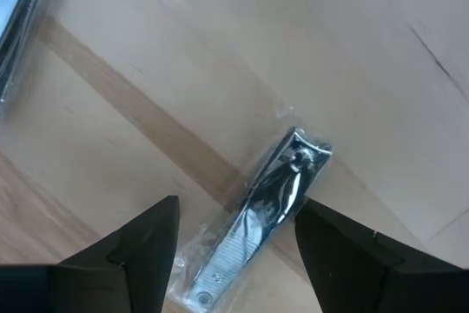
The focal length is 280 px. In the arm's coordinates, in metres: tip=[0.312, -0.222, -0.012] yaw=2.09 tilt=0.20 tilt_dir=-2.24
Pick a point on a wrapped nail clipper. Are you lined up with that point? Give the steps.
Wrapped nail clipper: at (258, 216)
Going straight down, the gripper lands at: (240, 208)
Gap right in the image ≈ 0.007 m
Gap up in the image ≈ 0.000 m
Image right, in the arm's axes = (cos(yaw), sin(yaw)) = (cos(2.09), sin(2.09)) = (-0.496, 0.868)
Image up, in the arm's axes = (-sin(yaw), cos(yaw)) = (-0.868, -0.496)
Move = gap right × image right + gap up × image up = 0.007 × (-0.496, 0.868) + 0.000 × (-0.868, -0.496) = (-0.003, 0.006) m
Goal = tip + move = (0.312, -0.222) + (-0.003, 0.006) = (0.309, -0.216) m
Length of the move = √((-0.003)² + 0.006²) = 0.007 m
Lined up (within 0.02 m)? 0.007 < 0.02, so yes
